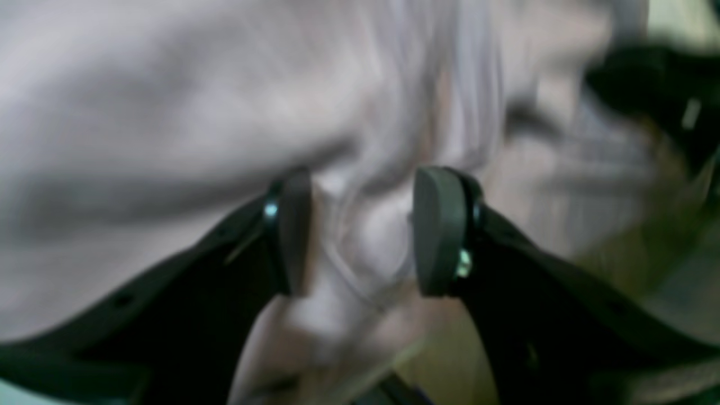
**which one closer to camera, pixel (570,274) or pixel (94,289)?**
pixel (570,274)

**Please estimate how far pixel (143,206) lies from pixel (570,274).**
0.130 m

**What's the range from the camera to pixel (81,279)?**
0.103 m

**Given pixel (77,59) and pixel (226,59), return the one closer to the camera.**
pixel (77,59)

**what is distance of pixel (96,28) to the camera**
0.095 m

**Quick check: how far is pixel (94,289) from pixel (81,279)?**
0.005 m

